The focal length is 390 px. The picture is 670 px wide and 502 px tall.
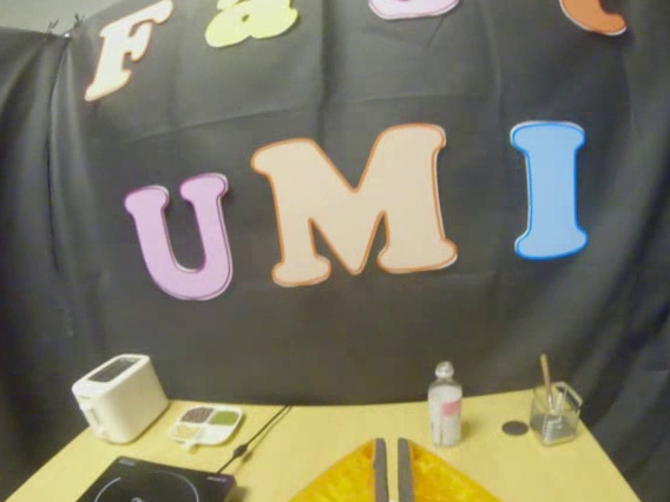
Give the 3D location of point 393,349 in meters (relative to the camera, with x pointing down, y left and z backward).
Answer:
(0.238, -0.122, -0.774)

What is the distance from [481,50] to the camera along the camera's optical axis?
25.52 inches

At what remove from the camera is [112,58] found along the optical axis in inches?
31.59

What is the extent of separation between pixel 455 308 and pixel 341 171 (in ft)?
1.28

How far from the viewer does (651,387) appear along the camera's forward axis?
644 mm

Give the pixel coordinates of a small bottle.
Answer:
[444,405]

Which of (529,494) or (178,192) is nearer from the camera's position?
(529,494)

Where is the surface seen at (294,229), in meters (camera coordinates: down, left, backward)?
(-0.050, 0.082, -0.752)

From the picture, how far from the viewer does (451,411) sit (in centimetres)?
58.9

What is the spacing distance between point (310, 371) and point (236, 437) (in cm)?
24.1

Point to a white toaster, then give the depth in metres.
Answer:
(120, 395), 0.691 metres

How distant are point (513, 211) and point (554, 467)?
56.1 centimetres

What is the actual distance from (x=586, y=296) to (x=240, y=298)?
0.76m

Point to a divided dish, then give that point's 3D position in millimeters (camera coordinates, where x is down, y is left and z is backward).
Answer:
[205, 424], at (433, 307, -739)

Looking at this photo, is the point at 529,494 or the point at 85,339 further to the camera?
the point at 85,339

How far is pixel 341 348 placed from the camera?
2.588ft

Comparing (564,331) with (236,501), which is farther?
(564,331)

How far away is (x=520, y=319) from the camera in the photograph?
0.73m

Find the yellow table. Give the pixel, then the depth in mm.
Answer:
[573,486], 401 mm

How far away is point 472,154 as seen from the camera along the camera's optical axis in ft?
2.25

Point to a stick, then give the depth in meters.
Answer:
(545, 371), 0.611 meters

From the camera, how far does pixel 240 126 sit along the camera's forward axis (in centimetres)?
74.7
